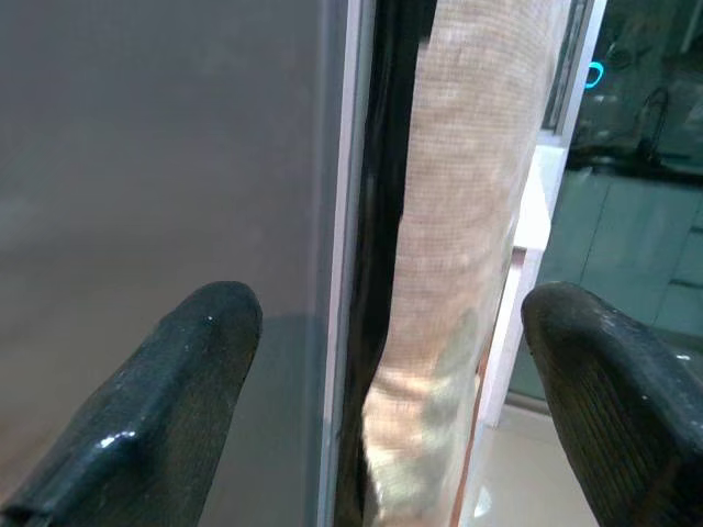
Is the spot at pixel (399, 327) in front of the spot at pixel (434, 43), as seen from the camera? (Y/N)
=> N.
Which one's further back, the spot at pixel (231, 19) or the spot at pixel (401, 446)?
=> The spot at pixel (401, 446).
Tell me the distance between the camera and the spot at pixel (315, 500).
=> 16.8 centimeters.
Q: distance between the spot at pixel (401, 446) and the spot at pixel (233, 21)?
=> 13.7 centimeters.
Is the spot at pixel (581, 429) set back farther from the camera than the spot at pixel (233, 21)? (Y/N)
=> N.
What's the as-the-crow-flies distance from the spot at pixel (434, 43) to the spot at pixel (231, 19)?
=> 5.1 centimeters.
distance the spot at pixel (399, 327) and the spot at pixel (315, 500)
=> 8.1 centimeters.
